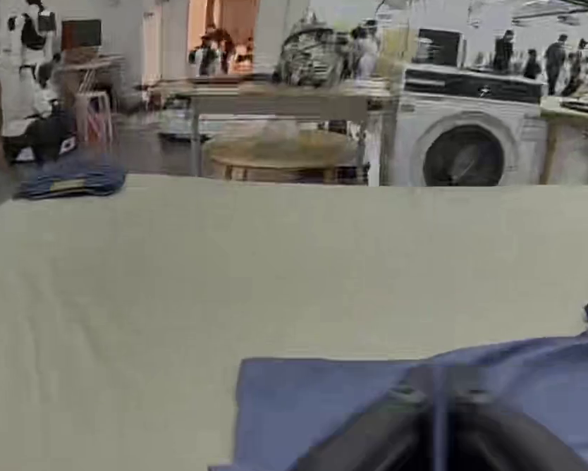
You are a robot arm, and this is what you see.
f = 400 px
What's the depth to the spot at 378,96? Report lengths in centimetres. Roughly 146.2 cm from the viewpoint.
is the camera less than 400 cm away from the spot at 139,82 No.
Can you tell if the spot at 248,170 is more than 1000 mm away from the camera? Yes.
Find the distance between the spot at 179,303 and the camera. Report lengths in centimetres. The depth is 56.5 cm.
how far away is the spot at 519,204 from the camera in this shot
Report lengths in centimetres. 87.5 cm.
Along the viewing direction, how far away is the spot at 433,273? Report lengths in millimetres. Its depth is about 629 mm.
